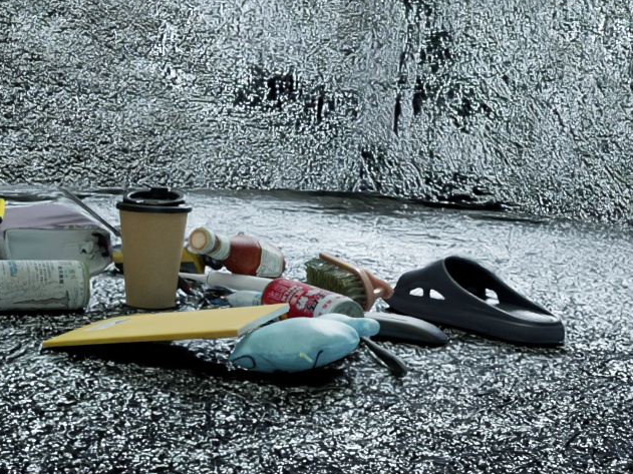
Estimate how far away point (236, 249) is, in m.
1.24
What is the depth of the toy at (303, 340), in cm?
86.5
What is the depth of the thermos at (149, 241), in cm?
112.8
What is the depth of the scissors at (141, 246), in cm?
122.4
